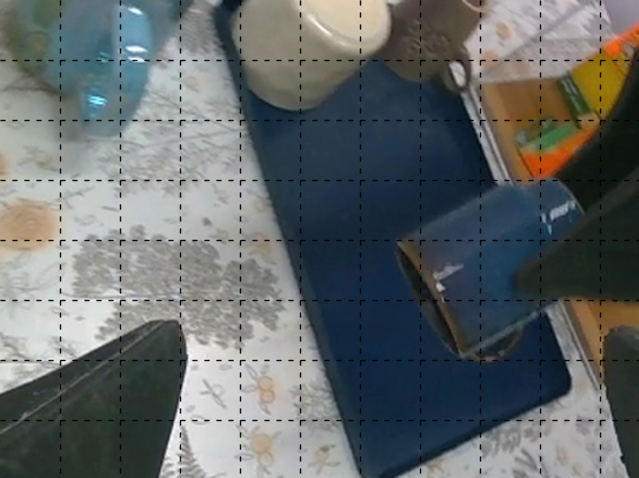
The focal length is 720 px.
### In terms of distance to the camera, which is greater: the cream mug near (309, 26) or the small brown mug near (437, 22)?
small brown mug

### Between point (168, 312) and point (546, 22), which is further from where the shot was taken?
point (546, 22)

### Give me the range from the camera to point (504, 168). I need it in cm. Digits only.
63.1

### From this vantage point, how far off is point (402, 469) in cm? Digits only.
47.1

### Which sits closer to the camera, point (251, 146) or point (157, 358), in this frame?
point (157, 358)

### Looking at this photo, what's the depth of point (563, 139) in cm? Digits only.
63.0

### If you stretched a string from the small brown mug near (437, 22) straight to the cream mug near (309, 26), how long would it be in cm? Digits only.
14.4

